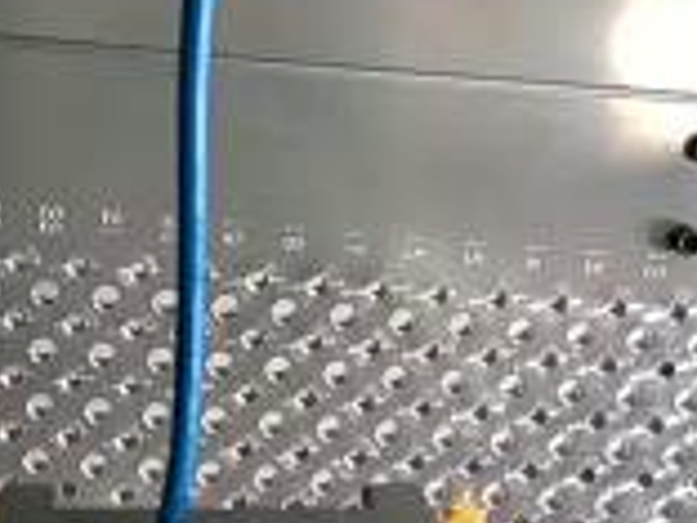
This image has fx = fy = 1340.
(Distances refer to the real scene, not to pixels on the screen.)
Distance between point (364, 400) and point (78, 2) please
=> 16.2 cm
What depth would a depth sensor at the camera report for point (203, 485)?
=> 46.0 cm
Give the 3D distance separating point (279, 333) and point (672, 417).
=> 13.8 cm
